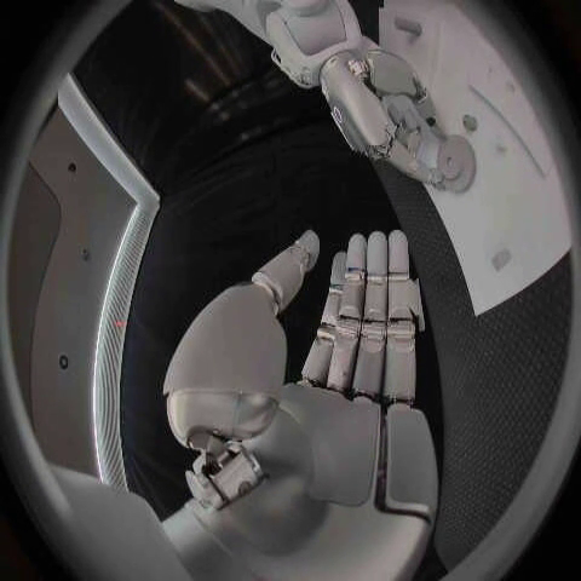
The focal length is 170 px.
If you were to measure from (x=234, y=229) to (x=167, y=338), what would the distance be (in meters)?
0.730

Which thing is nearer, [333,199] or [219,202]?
[333,199]

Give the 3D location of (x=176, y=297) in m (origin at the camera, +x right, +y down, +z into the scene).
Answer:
(-0.810, 0.027, 0.970)

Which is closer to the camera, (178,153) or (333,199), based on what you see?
(333,199)

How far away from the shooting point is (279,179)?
94.2 centimetres

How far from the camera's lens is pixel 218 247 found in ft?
3.143

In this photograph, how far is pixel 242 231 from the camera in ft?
3.028

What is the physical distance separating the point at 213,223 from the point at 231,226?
202mm

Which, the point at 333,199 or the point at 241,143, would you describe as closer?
the point at 333,199

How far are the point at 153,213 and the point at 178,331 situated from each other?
4.585 ft

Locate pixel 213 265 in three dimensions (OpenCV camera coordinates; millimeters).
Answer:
(-484, -129, 927)

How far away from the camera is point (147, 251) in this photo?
1.335m

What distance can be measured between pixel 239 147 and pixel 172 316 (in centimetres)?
123.1

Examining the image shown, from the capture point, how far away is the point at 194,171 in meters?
1.344

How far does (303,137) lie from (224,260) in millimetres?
912

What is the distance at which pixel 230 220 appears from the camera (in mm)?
991

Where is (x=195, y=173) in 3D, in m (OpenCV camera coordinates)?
(-1.021, -0.988, 1.372)

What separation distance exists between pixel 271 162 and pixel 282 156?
84 millimetres

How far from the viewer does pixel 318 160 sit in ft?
2.925

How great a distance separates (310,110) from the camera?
0.947 metres

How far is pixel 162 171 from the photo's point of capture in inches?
49.38
